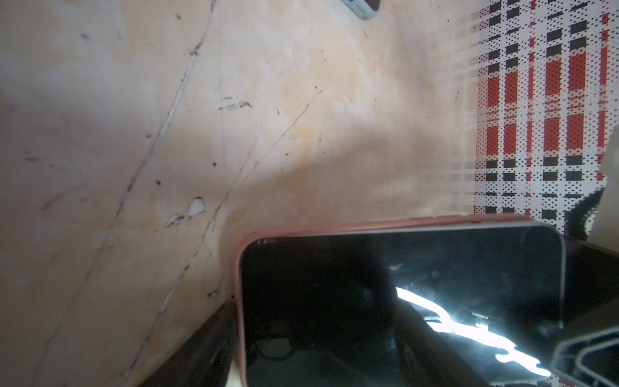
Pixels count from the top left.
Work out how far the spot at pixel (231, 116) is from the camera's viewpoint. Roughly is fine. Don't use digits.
four inches

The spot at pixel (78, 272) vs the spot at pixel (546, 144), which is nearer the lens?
the spot at pixel (78, 272)

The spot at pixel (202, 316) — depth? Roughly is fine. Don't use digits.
four inches

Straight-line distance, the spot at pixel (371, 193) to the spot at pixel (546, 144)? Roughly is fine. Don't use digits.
twenty-two inches

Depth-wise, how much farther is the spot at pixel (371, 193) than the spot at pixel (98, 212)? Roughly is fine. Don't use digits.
five inches

